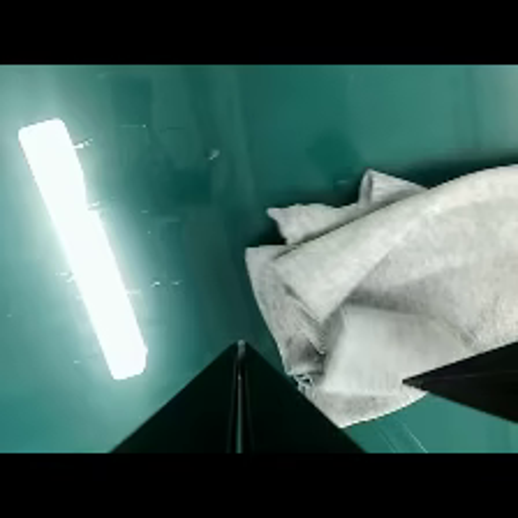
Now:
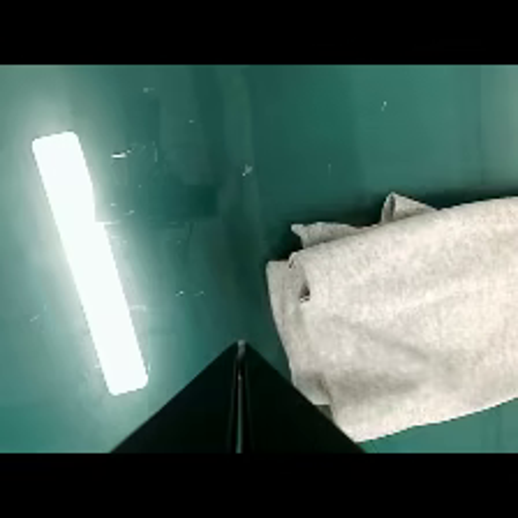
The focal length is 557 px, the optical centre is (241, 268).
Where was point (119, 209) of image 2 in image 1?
[111, 195]
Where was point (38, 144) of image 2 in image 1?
[24, 133]
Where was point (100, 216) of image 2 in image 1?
[92, 202]
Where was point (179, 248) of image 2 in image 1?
[172, 232]
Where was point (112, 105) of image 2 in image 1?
[98, 90]
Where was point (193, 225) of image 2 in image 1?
[185, 208]
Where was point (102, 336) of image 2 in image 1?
[100, 322]
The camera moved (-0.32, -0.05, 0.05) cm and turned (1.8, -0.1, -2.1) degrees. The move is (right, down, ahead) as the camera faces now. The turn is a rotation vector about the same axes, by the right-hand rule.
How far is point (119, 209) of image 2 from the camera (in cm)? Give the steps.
Match in image 1: (111, 195)
Lens distortion: small
With the camera's turn undone = (111, 195) rotated by (-1.8, 0.1, 2.1) degrees = (115, 208)
Parallax in x = 115 - 119 = -4 px, too small to triangulate
Estimated depth ≈ 35.1 cm
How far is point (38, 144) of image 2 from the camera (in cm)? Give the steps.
Match in image 1: (24, 133)
Lens distortion: small
With the camera's turn undone = (24, 133) rotated by (-1.8, 0.1, 2.1) degrees = (31, 144)
Parallax in x = 31 - 38 = -7 px, too small to triangulate
Estimated depth ≈ 33.4 cm
